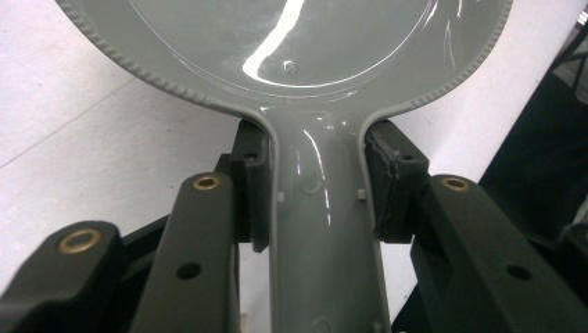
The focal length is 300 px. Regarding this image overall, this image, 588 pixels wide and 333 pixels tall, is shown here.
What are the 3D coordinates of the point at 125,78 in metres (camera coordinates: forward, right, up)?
(0.176, -0.098, 0.052)

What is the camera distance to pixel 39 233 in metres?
0.139

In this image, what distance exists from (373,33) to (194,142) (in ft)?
0.352

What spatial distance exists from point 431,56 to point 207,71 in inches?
3.24

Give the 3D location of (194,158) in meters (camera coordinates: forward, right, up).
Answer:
(0.164, -0.053, 0.004)

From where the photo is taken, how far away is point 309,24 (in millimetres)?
115

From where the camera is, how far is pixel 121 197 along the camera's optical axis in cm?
15.0

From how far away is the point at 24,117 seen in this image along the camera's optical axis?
15.8 cm

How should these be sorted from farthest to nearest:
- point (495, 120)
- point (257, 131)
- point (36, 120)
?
point (495, 120) → point (36, 120) → point (257, 131)

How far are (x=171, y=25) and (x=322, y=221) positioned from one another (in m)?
0.087

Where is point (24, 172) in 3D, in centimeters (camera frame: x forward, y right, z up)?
(14.8, -13.3, -0.3)

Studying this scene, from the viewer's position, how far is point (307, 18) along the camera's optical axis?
4.55 inches

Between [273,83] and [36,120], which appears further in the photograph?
[36,120]

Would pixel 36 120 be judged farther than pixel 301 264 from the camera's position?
Yes

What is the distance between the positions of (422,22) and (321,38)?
0.141 ft

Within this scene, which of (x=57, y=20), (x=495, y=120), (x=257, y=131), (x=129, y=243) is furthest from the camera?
(x=495, y=120)

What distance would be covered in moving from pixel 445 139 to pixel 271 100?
5.53 inches

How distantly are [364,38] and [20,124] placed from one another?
0.582 feet

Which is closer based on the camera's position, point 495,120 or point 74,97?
point 74,97

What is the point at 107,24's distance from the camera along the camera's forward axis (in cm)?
9.0

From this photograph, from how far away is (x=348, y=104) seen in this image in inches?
4.05

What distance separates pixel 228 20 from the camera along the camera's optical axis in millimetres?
111

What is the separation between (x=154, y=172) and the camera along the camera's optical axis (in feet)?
0.517
